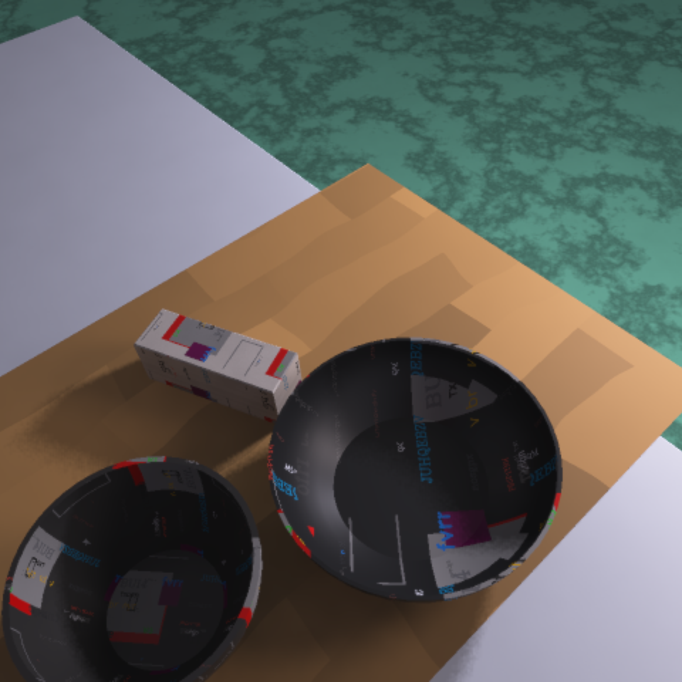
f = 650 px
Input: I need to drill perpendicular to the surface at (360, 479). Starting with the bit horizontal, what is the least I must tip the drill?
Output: Around 90 degrees
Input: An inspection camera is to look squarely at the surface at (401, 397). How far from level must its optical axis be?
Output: Around 51 degrees
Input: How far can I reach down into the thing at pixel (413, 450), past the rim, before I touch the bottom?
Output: Around 37 mm
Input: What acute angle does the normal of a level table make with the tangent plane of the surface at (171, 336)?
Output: Around 90 degrees
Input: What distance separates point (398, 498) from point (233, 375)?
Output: Around 115 mm
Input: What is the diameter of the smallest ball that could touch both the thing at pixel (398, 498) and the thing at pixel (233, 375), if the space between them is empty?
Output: Around 12 mm
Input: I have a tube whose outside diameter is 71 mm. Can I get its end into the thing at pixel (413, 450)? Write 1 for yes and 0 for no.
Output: 1
